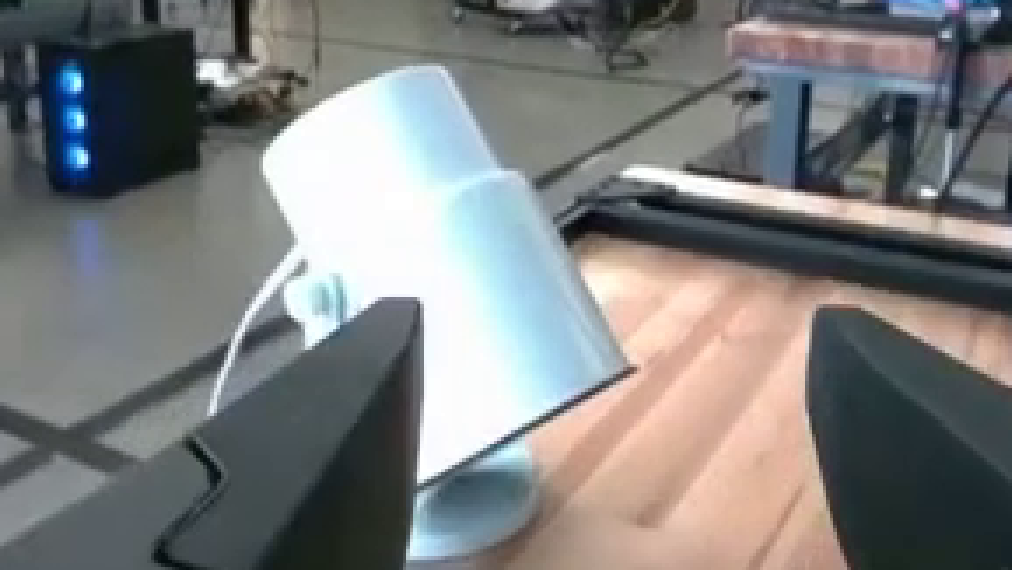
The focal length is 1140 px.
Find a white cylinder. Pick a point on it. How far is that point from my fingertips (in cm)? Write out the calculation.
Where the fingertips would meet: at (638, 365), depth ≈ 11.0 cm
White cylinder: at (411, 215), depth ≈ 43.5 cm
Forward = object depth - fingertip depth = 43.5 - 11.0 = 32.5 cm
Right of the fingertips ≈ -5.6 cm
Down from the fingertips ≈ -0.1 cm
Total distance = sqrt(forward^2 + right^2 + down^2) = sqrt(32.5^2 + (-5.6)^2 + (-0.1)^2) = 33.0 cm
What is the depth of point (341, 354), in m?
0.090
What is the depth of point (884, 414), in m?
0.089
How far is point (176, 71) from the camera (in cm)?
396.8
